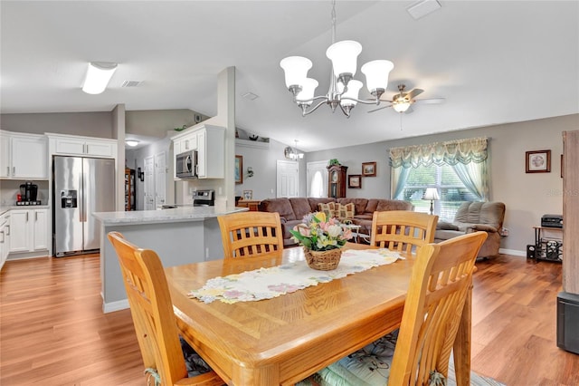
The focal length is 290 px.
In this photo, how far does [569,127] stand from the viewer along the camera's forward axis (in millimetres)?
4695

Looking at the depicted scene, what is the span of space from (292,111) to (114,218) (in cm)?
442

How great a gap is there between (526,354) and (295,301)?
2.07 meters

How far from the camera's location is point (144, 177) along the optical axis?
28.1ft

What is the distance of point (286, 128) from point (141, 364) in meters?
6.16

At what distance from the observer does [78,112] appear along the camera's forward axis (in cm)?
561

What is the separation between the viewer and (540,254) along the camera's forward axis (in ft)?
15.6

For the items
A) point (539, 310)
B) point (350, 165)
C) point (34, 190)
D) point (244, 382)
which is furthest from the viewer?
point (350, 165)

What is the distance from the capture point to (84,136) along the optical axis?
5496mm

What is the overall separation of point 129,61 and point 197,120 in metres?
3.75

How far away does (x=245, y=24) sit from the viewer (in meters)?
2.99

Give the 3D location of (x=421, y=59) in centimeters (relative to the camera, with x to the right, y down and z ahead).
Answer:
(166, -169, 372)

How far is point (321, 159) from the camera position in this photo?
8.77 meters

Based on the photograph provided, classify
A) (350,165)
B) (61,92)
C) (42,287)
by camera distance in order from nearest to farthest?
(42,287) → (61,92) → (350,165)

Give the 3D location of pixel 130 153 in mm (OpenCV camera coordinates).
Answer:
(-5171, -1282, 9594)

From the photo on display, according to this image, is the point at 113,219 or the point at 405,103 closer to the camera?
the point at 113,219

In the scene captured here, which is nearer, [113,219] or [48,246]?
[113,219]

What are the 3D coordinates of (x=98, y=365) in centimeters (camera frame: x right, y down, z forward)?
(-126, 113, 193)

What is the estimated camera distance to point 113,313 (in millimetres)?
2732

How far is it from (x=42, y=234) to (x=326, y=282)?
5.57m

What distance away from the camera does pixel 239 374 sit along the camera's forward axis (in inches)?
28.4

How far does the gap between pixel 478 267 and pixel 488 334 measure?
2435 mm
